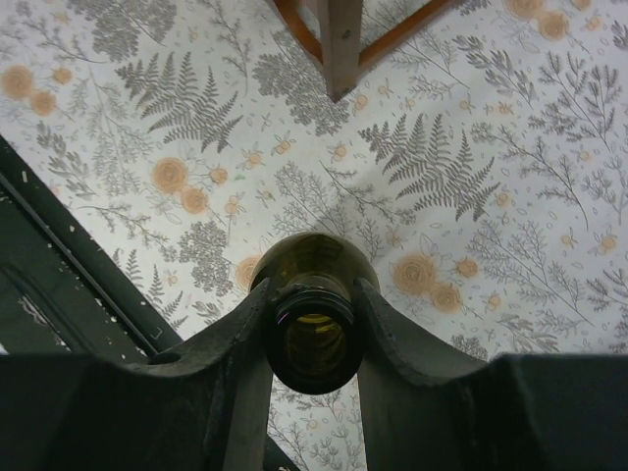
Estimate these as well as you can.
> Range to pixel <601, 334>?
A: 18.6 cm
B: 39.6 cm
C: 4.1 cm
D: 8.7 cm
B: 39.6 cm
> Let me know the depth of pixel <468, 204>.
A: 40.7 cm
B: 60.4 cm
A: 40.7 cm
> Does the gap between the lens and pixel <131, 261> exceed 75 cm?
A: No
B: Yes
A: No
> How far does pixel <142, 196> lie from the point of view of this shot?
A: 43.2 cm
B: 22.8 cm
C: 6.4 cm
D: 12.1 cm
A: 43.2 cm
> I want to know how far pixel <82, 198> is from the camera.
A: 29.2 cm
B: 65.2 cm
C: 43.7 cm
C: 43.7 cm
